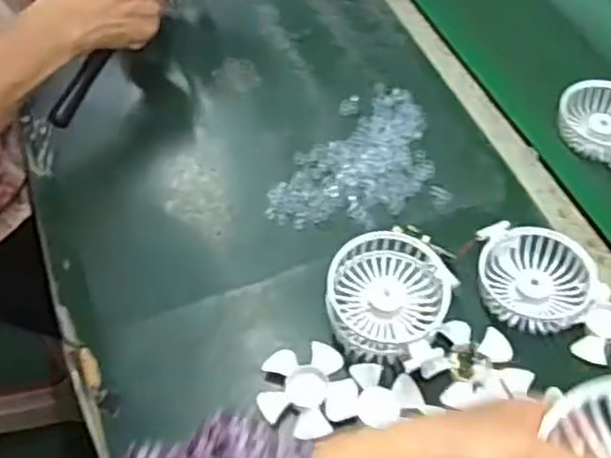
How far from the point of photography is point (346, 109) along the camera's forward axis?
2.314ft

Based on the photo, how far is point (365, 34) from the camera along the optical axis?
78.6 centimetres

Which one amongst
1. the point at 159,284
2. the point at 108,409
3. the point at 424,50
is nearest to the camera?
the point at 108,409

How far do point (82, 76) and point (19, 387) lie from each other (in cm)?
75.4

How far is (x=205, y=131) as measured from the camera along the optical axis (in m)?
0.717

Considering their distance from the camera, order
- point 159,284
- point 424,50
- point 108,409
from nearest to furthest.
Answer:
1. point 108,409
2. point 159,284
3. point 424,50

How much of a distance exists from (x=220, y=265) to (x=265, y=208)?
0.213 ft

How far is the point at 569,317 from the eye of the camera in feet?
1.732

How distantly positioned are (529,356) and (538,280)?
6.3 cm

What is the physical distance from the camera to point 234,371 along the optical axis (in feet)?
1.792

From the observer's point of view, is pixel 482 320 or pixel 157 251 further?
pixel 157 251

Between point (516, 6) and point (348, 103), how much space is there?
29.6cm

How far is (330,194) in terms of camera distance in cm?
63.8

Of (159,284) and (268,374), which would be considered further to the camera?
(159,284)

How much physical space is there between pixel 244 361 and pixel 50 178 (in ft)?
0.890

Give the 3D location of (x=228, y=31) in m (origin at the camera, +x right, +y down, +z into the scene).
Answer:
(-0.087, -0.227, 0.807)

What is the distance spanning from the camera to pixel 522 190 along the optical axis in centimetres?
63.9

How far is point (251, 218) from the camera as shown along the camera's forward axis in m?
0.634

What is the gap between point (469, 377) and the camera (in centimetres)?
52.4

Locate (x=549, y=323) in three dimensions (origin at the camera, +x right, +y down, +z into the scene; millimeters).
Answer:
(189, 73, 533)

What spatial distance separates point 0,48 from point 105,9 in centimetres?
9.5

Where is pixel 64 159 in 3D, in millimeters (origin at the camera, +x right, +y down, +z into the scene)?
(-228, -67, 689)

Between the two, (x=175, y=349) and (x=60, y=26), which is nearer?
(x=175, y=349)
